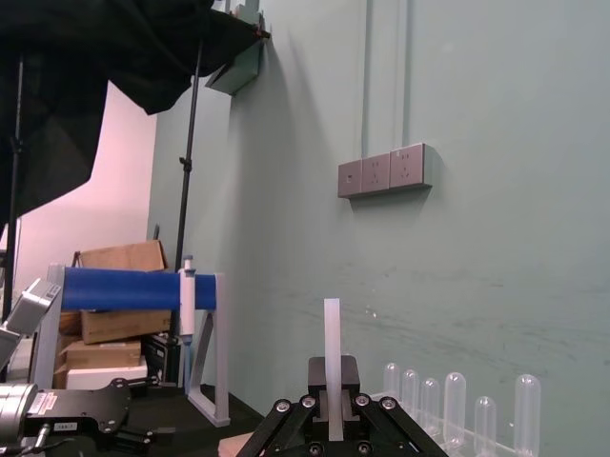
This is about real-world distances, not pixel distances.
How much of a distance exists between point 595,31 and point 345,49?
24.10 inches

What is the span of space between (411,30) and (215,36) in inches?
28.57

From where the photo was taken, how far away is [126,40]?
114.7cm

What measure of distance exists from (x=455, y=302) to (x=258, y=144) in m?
0.94

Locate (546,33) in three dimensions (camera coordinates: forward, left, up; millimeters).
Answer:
(632, -404, 342)

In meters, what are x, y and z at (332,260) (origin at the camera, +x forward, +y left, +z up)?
(1.016, -0.063, -0.070)

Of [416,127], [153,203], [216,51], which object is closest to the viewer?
[416,127]

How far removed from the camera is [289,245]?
117.9cm

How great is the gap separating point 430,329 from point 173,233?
5.554 feet

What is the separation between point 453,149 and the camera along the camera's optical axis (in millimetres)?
754

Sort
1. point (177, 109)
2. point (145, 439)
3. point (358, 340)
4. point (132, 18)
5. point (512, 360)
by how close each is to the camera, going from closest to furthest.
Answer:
point (145, 439) → point (512, 360) → point (358, 340) → point (132, 18) → point (177, 109)

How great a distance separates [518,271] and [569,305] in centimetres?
9.0

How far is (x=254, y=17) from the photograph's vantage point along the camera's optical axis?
1406 millimetres

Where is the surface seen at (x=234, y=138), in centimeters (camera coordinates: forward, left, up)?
(155.7, 30.7, 40.0)

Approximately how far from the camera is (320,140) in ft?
3.61

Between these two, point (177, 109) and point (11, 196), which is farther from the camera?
point (177, 109)

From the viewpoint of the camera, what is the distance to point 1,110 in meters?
1.05

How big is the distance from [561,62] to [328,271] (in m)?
0.67

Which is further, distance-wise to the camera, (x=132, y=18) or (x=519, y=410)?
(x=132, y=18)

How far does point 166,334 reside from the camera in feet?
5.75

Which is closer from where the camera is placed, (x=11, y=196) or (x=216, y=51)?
(x=11, y=196)

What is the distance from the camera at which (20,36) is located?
3.448 ft

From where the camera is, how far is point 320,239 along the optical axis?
1.06m
